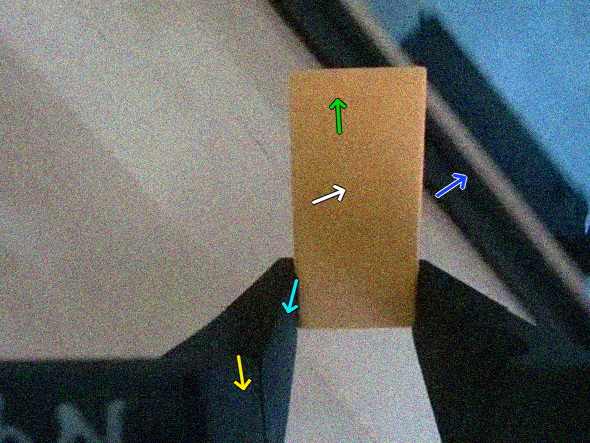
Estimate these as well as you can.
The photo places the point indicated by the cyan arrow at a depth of 83 mm.
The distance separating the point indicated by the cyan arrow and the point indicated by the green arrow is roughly 47 mm.
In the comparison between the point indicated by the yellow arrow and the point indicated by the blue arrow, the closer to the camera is the point indicated by the yellow arrow.
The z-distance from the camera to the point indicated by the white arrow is 93 mm.
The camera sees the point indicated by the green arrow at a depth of 88 mm.
